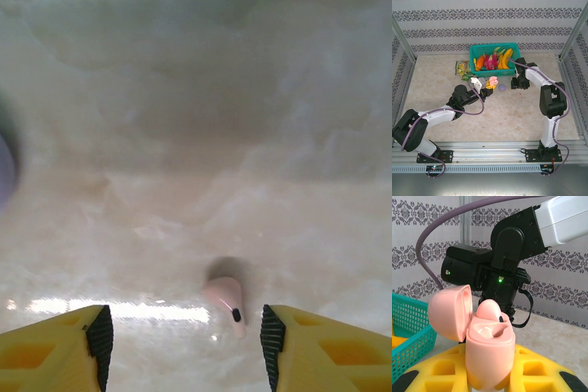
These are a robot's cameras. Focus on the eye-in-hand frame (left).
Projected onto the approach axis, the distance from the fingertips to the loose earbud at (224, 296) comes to 34 mm.
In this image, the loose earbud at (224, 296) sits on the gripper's right.
